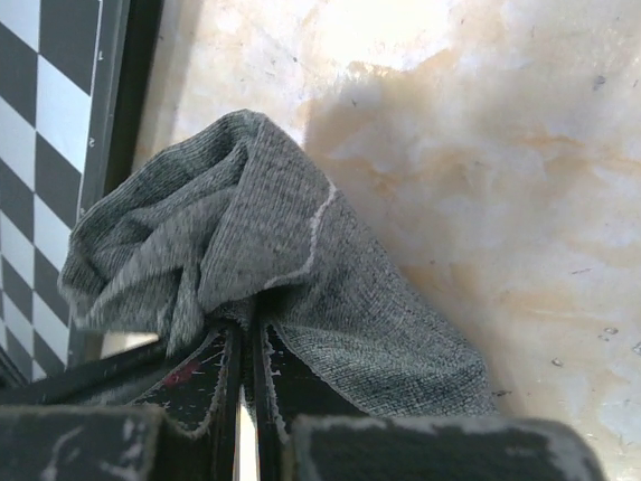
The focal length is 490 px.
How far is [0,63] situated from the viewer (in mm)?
198

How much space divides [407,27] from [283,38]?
3.9 cm

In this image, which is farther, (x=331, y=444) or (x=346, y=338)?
(x=346, y=338)

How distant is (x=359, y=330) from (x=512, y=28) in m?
0.081

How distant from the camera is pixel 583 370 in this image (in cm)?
13.0

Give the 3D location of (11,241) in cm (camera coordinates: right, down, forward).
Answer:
(-17.6, 0.0, 25.6)

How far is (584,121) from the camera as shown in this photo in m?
0.111

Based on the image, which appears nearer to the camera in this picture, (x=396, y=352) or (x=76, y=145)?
(x=396, y=352)

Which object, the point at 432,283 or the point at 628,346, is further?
the point at 432,283

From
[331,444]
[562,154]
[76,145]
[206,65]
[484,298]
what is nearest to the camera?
[331,444]

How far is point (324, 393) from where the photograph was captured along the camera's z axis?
0.081 metres

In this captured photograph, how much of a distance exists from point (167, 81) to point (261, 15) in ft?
0.166

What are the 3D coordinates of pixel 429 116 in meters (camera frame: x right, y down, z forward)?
(0.027, -0.032, 0.129)

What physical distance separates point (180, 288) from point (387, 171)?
66mm

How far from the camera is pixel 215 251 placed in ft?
0.360

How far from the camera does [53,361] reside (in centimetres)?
28.6

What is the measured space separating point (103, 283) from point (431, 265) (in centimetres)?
9.1

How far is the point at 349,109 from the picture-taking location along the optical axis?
0.459ft

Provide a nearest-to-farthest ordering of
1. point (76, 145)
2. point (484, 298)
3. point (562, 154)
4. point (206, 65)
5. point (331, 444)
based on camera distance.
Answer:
point (331, 444) → point (562, 154) → point (484, 298) → point (206, 65) → point (76, 145)

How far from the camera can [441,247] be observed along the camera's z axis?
0.457 feet

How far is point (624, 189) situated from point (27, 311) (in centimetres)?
30.4

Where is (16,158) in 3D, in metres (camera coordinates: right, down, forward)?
(-0.148, -0.040, 0.219)

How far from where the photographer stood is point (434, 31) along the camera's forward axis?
0.121m
